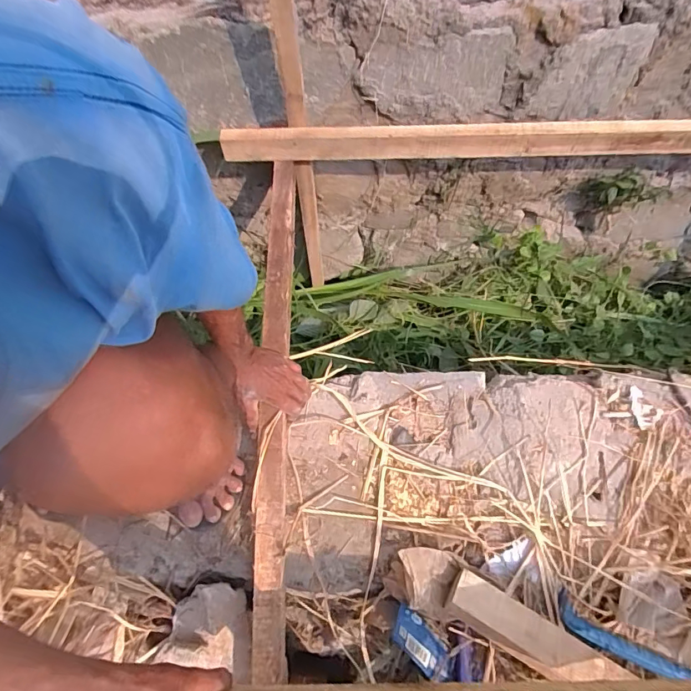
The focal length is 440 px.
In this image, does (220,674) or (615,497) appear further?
(615,497)

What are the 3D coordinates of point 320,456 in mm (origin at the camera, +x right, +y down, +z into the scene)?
(-41, 182, 723)

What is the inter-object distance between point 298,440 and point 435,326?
2.551ft

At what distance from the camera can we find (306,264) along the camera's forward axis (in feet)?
4.53

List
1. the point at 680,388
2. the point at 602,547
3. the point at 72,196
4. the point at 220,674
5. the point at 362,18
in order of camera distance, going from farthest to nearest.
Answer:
the point at 362,18 → the point at 680,388 → the point at 602,547 → the point at 220,674 → the point at 72,196

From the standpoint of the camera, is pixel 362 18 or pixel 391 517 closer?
pixel 391 517

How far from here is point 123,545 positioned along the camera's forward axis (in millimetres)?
655

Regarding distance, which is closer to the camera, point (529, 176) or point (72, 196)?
point (72, 196)

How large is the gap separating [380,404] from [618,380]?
0.43 m

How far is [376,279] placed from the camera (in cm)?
142.1

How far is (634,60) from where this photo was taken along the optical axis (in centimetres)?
99.8

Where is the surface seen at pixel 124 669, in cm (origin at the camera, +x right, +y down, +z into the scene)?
(-20.5, 29.9, 40.1)

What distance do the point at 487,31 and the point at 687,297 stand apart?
1100mm

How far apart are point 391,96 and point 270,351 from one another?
2.162 ft

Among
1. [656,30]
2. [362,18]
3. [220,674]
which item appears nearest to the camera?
[220,674]

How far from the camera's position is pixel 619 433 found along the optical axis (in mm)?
750

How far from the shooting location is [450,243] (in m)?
1.39

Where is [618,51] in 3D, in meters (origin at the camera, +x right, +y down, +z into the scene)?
(0.584, -0.631, 0.974)

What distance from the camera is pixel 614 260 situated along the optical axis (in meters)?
1.49

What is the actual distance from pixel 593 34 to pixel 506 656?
116.2cm

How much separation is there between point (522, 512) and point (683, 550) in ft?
0.72

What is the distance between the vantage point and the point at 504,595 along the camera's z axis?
1.940ft

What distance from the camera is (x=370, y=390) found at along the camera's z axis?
0.78 metres
